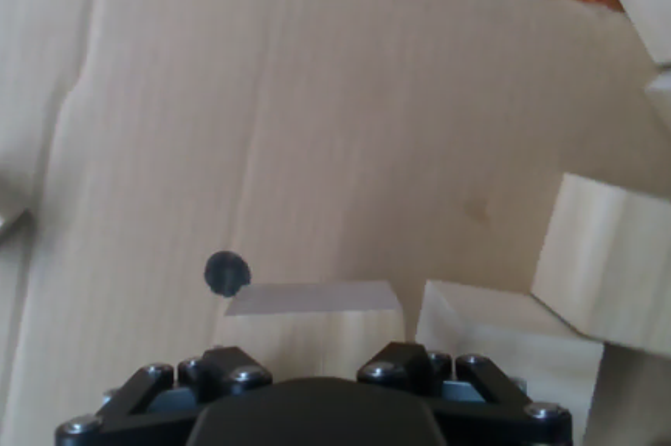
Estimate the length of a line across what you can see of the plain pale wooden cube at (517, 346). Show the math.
Physical span ≈ 8.2 cm
Edge pixels: (426, 288), (593, 395)
Span in pixels = √((593 - 426)² + (395 - 288)²) = 198 px
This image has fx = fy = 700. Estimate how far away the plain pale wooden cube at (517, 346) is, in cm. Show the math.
Distance from the camera = focal length × physical span / span in pixels = 700 × 8.2 / 198 = 29.0 cm
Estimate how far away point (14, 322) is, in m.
0.32
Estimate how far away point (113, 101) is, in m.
0.32
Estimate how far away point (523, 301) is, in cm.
32.9
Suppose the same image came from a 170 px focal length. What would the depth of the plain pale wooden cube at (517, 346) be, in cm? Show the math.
Distance from the camera = focal length × physical span / span in pixels = 170 × 8.2 / 198 = 7.0 cm
